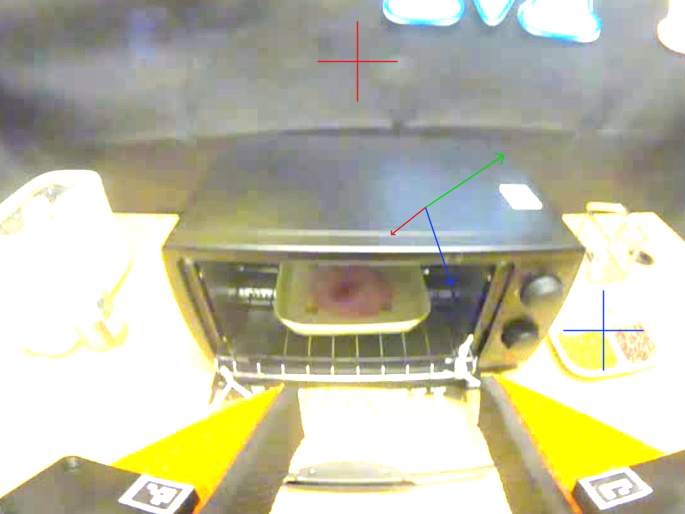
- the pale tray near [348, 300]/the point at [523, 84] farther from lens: point at [523, 84]
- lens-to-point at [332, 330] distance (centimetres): 37.8
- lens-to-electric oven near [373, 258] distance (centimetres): 29.9
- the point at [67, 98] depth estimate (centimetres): 53.2
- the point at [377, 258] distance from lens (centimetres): 29.8
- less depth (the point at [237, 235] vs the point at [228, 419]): point at [228, 419]
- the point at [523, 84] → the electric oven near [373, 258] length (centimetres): 45.4
